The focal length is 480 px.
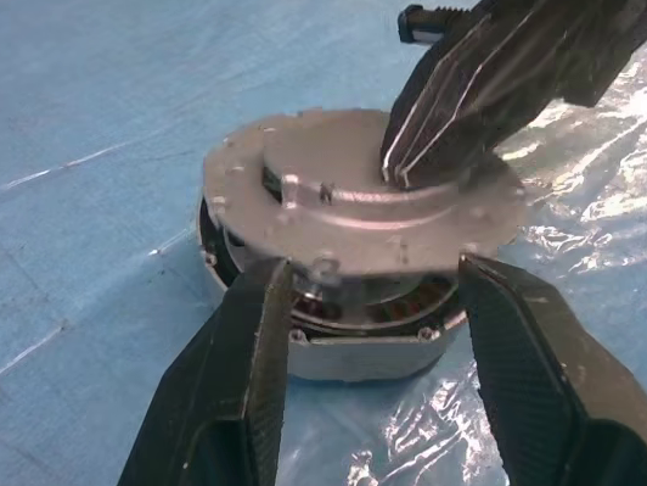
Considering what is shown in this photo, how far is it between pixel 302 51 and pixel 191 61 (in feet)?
0.203

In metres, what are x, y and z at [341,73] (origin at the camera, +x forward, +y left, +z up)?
(0.258, -0.009, 0.092)

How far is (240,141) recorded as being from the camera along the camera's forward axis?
140 millimetres

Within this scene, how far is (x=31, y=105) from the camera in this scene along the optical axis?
21.6 centimetres

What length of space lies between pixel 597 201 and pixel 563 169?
0.071 ft

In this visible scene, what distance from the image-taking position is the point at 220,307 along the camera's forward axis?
81 mm

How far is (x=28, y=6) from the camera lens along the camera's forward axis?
10.70 inches

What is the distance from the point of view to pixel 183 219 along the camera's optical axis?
18.1 centimetres

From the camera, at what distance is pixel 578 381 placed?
0.064 meters

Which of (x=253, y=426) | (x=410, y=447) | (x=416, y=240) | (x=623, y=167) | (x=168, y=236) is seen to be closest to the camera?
(x=253, y=426)

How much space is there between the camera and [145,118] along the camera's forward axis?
217mm

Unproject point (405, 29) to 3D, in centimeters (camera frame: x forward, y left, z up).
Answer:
(16.1, -2.8, 7.3)

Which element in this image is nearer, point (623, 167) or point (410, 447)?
point (410, 447)

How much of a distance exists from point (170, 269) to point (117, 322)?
25 mm

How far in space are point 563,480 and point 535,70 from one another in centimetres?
8.8

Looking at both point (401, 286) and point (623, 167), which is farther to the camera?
point (623, 167)

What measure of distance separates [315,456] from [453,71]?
0.107 metres

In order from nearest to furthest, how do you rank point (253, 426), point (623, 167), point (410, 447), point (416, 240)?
1. point (253, 426)
2. point (416, 240)
3. point (410, 447)
4. point (623, 167)

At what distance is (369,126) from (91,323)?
4.14 inches

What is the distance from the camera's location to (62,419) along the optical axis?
13.2 centimetres

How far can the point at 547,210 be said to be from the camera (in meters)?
0.204

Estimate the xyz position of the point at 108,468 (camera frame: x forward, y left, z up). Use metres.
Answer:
(0.125, 0.056, -0.059)
